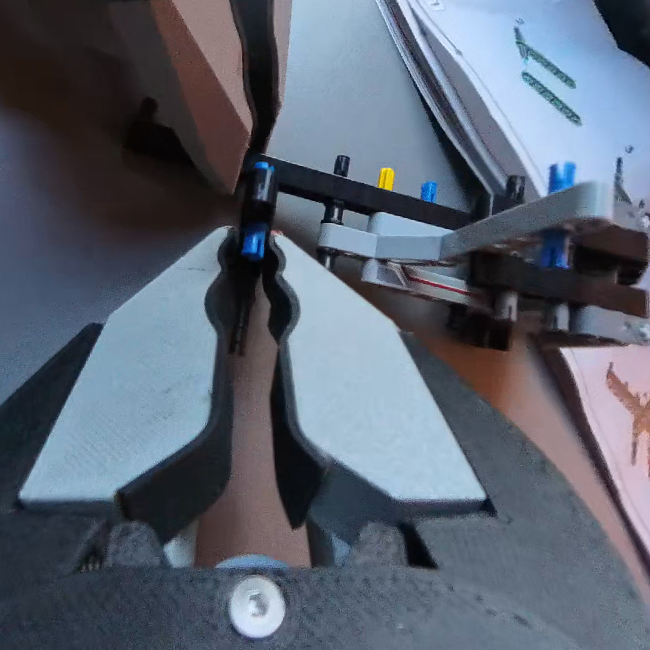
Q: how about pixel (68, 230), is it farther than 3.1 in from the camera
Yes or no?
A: Yes
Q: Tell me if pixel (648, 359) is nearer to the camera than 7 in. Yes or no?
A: No
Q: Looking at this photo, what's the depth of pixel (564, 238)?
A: Approx. 4 in
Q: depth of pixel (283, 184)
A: Approx. 6 in
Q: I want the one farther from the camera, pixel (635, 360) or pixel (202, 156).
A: Pixel (635, 360)
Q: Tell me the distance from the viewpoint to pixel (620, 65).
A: Approx. 9 in
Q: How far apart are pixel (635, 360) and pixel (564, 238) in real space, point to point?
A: Approx. 7 in
